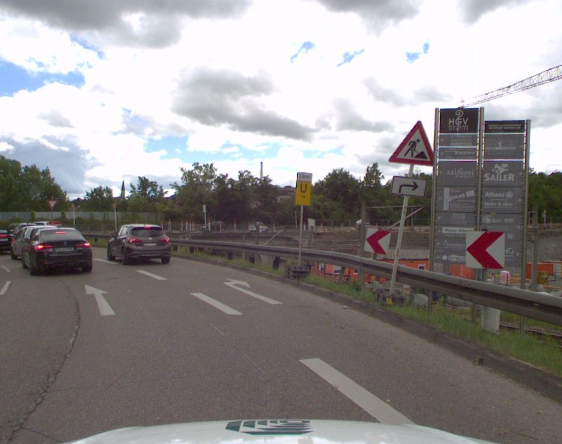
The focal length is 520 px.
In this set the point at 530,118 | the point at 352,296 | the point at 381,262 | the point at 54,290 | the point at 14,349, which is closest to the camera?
the point at 14,349

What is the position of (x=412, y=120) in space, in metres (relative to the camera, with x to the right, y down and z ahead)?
(2.28, -1.75, 9.10)

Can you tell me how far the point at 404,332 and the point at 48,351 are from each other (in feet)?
15.3

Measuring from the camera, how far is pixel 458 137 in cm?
855

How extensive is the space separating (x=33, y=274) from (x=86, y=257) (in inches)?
68.0

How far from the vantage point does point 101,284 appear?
13.3 m

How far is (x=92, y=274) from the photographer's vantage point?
16073 mm

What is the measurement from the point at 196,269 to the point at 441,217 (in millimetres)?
10195

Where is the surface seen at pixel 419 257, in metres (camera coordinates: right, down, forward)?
(18.64, 4.77, 70.50)

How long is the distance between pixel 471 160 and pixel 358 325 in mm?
3266

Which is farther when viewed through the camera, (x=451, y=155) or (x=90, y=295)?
(x=90, y=295)

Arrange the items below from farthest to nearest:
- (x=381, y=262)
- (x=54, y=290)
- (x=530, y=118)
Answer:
(x=381, y=262) > (x=54, y=290) > (x=530, y=118)

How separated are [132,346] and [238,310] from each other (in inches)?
108

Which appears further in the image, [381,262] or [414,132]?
[381,262]

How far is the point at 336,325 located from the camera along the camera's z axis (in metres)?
7.59

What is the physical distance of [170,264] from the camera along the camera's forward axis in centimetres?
1930

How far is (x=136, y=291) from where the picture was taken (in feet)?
38.5

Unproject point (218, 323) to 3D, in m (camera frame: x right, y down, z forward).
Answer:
(-0.99, 1.56, 8.02)

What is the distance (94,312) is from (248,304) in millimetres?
2777

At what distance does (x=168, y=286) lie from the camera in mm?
12542

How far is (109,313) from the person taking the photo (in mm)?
8919

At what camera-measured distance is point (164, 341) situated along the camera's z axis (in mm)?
6749

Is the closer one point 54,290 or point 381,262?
point 54,290
